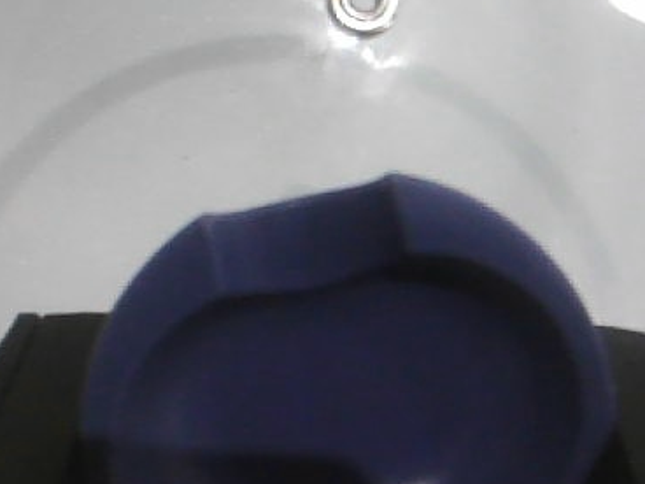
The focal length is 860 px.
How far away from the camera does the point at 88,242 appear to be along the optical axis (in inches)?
8.05

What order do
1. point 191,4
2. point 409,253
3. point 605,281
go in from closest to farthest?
point 409,253 < point 191,4 < point 605,281

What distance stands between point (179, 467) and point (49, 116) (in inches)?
5.09

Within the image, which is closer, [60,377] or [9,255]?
[60,377]

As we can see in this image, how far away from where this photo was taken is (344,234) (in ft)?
0.270

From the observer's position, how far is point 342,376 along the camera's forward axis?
86mm

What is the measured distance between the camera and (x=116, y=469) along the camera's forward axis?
0.279 ft

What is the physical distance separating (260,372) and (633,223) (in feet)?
0.511

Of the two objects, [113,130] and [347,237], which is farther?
[113,130]

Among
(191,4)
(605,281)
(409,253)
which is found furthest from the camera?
(605,281)

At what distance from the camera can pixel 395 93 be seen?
0.205 meters

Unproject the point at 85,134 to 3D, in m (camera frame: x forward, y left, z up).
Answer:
(0.199, 0.055, 0.025)

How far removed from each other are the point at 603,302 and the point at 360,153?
0.241 feet

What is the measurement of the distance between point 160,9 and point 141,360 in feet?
0.430

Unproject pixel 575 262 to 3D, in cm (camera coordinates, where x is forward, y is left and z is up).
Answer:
(21.6, -6.4, -0.5)

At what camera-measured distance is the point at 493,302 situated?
8.4 cm

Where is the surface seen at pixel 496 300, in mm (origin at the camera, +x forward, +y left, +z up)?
(84, -17, -6)

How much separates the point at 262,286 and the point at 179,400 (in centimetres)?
1.4

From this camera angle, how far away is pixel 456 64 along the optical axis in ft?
0.670

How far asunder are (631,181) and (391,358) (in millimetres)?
148

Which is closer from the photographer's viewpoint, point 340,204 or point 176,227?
point 340,204

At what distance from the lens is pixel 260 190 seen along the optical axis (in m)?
0.208

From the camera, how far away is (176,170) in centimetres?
20.6
